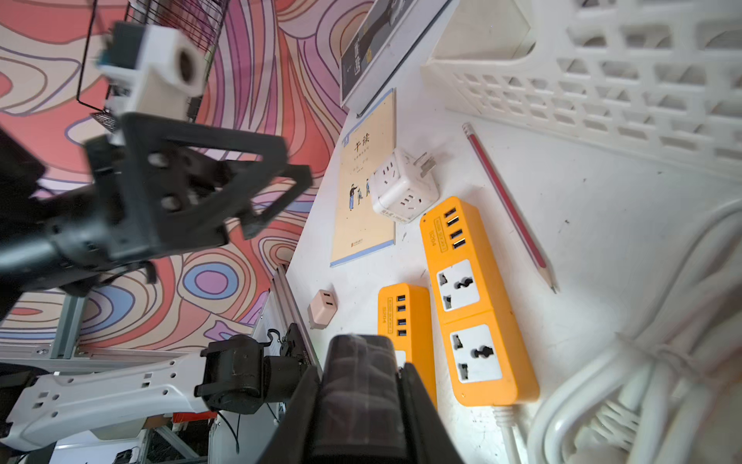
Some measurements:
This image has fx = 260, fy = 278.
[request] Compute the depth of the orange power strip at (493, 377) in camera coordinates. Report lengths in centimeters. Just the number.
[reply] 18.0
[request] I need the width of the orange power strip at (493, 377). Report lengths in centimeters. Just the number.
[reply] 5.7
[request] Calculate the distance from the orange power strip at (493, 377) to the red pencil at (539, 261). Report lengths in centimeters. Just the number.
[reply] 9.0
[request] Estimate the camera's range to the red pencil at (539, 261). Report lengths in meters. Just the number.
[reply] 0.202
